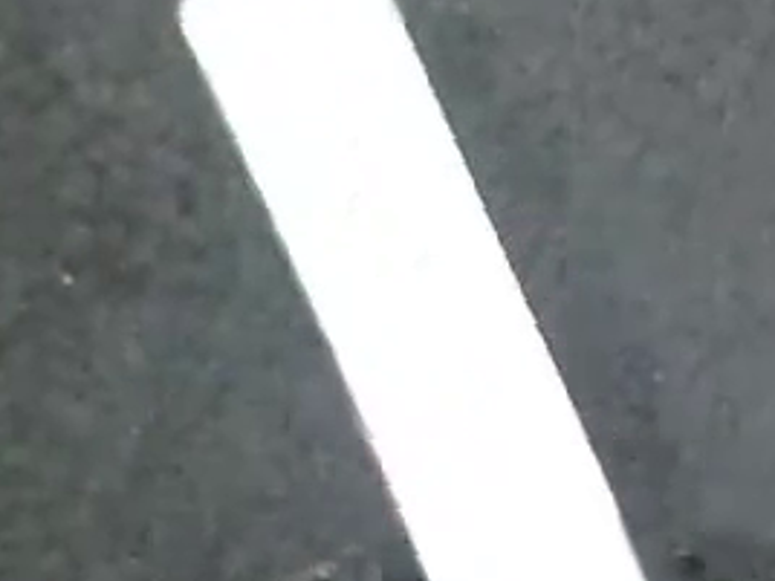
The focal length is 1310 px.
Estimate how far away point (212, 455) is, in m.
0.137
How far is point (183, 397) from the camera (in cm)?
13.7
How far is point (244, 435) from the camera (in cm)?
13.7
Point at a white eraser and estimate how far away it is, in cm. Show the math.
Position in the image: (406, 296)
Edges: (326, 337), (506, 257)
Apparent size = √((506 − 326)² + (337 − 257)²) = 197 px
Real size ≈ 2.1 cm
Depth = focal length × real size ÷ apparent size = 1310 × 2.1 ÷ 197 = 14.0 cm
